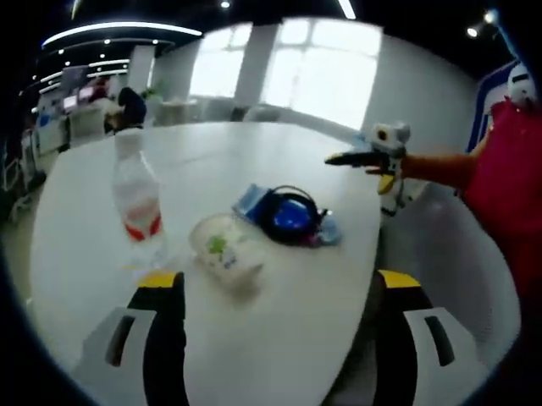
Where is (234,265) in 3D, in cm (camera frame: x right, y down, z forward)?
(-4.7, 7.1, 18.0)

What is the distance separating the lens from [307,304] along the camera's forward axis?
0.672ft

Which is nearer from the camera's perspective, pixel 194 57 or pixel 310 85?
pixel 310 85

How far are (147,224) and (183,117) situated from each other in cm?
335.5

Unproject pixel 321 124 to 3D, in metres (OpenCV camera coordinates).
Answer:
(0.636, -1.092, 2.439)

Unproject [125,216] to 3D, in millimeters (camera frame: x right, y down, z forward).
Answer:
(-152, 18, 131)

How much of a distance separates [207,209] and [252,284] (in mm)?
180

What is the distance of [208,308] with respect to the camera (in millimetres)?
170

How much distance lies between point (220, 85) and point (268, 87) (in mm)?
1220

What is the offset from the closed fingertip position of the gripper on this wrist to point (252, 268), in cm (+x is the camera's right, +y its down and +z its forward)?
(-2.6, 2.7, 6.4)

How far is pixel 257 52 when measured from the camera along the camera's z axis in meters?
2.44

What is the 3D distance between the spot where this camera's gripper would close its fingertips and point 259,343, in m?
0.11

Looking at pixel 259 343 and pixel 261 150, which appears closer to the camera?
pixel 259 343

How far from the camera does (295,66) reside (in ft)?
7.47

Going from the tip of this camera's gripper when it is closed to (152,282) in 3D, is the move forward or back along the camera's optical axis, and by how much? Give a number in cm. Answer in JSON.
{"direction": "back", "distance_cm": 5.1}

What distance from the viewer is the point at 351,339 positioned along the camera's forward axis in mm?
161

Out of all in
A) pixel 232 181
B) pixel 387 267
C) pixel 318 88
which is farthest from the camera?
pixel 318 88

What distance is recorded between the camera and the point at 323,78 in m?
2.15

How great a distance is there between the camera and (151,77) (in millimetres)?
3309

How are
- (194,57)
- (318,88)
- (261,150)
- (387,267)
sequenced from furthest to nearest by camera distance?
(194,57) → (318,88) → (261,150) → (387,267)

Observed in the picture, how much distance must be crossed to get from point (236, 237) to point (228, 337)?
121 millimetres

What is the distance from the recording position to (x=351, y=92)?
2044 mm

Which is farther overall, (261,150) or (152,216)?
(261,150)

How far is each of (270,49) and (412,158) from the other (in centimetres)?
320.5

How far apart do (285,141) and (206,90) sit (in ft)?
11.52

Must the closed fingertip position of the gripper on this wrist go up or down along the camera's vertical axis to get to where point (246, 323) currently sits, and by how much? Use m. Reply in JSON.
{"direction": "down", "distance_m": 0.091}

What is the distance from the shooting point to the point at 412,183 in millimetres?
1592
